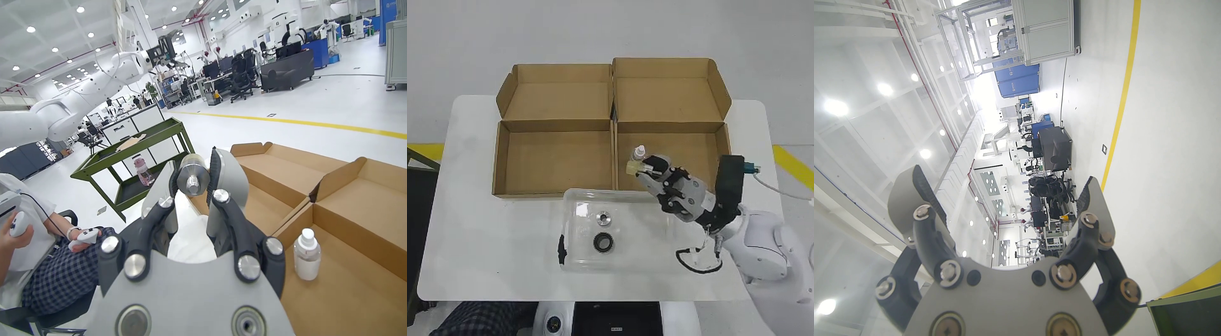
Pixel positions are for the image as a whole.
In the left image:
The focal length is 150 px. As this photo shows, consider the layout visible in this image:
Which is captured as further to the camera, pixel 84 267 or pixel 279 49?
pixel 279 49

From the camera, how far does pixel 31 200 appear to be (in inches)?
22.89

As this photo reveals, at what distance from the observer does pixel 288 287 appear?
10.39 inches

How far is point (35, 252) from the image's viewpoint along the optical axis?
0.520m

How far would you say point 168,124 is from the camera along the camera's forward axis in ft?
3.953

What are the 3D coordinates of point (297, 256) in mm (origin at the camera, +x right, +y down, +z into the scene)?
(166, 159, 234)

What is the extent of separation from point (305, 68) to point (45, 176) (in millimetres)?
7602

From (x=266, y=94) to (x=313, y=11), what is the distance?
13.164 ft

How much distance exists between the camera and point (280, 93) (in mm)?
3403

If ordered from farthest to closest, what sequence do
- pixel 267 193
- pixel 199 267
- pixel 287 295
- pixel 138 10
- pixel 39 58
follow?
pixel 39 58, pixel 138 10, pixel 267 193, pixel 287 295, pixel 199 267

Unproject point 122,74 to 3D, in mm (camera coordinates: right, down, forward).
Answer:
(-266, -309, 535)

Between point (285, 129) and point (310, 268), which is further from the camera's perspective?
point (285, 129)

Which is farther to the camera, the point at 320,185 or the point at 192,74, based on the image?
the point at 192,74

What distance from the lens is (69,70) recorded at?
6.108m

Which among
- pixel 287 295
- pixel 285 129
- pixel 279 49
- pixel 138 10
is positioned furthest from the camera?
pixel 138 10

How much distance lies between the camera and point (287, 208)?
391 millimetres

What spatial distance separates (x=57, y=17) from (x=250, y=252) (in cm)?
704.5

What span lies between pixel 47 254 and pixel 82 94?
63.3cm

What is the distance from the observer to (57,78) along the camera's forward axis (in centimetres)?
603.3

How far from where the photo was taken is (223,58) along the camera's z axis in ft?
15.942

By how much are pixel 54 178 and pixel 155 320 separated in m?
5.410

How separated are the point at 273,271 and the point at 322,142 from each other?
1894mm

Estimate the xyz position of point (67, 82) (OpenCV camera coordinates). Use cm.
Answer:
(-552.5, -331.3, 620.3)
